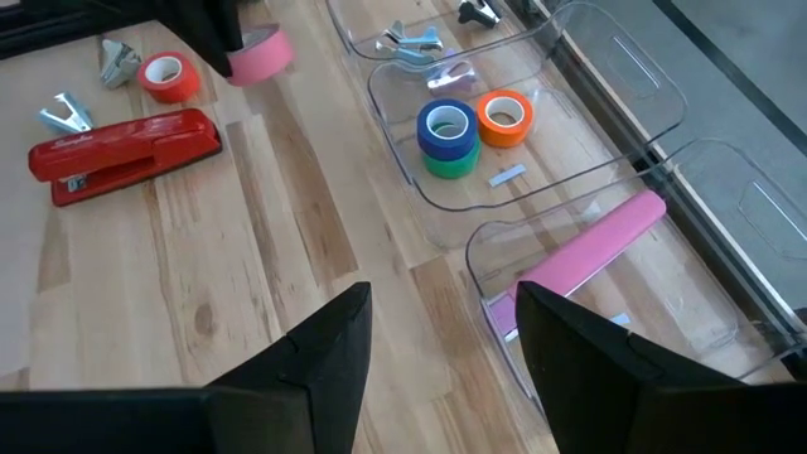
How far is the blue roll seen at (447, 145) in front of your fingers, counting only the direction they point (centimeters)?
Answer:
31.4
